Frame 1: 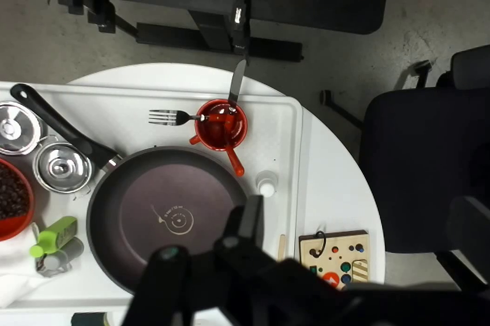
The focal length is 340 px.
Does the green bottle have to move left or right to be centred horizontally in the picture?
Right
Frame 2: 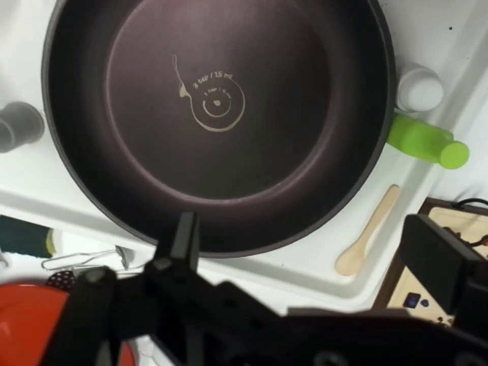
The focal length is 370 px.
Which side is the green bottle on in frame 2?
Right
